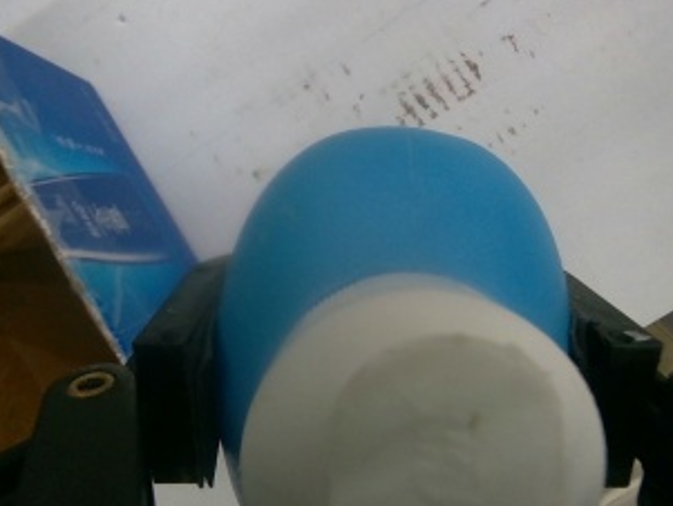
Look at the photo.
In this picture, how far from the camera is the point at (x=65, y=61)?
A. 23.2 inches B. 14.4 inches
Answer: B. 14.4 inches
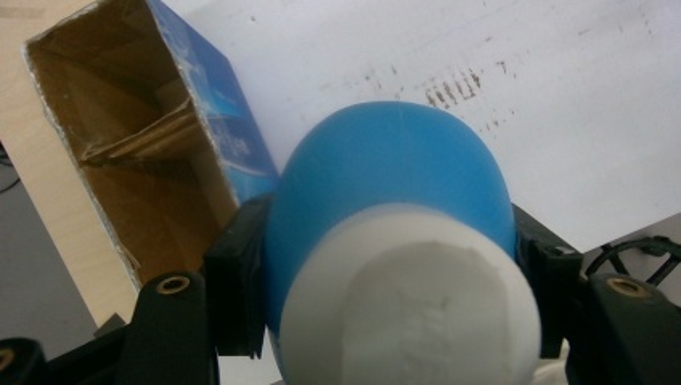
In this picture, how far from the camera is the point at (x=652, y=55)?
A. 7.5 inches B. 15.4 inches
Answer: B. 15.4 inches
